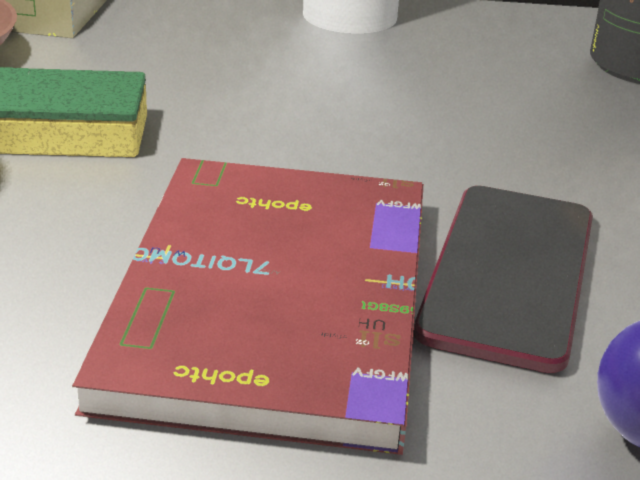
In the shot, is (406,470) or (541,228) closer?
(406,470)

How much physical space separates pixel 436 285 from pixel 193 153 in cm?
19.5

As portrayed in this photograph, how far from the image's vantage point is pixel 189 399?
439mm

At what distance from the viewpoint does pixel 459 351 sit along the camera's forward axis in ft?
1.632

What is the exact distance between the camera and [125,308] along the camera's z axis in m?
0.489

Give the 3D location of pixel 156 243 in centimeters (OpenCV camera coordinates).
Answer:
(-8.1, 0.2, 53.6)

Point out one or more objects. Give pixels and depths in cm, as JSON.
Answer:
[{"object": "book", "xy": [266, 309], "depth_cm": 49.4}]

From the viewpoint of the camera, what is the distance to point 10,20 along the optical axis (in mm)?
743

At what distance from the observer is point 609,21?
0.766 metres

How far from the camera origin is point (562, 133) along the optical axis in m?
0.700

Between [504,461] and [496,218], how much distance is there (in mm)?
181

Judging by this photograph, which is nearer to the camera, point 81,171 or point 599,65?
point 81,171

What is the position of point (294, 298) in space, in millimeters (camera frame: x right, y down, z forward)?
(-12, 27, 502)

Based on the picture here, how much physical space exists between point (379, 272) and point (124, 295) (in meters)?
0.122

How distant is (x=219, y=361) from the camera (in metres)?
0.461

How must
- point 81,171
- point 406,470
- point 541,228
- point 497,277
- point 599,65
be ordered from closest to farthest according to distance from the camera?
point 406,470, point 497,277, point 541,228, point 81,171, point 599,65

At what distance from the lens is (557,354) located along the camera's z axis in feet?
1.608

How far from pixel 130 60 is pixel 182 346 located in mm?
351
